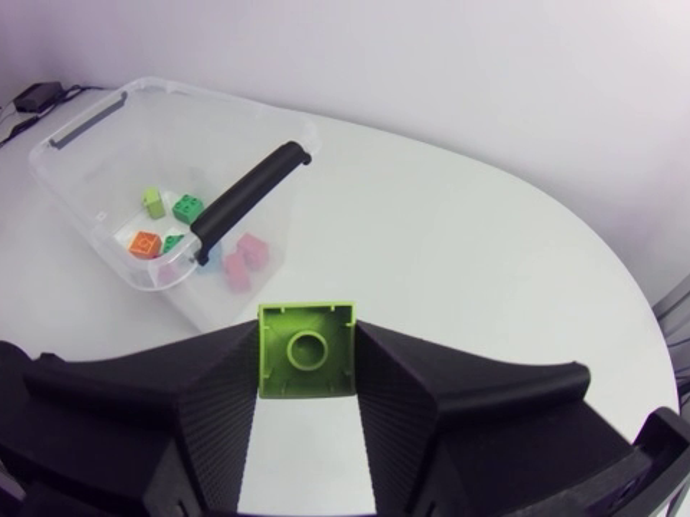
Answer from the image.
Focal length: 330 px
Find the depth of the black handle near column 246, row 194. 19.7 centimetres
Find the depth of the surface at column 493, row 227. 45.5 centimetres
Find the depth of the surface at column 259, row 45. 50.3 centimetres
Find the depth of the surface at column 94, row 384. 3.5 centimetres
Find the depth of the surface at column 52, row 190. 19.7 centimetres
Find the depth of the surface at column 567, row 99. 40.7 centimetres
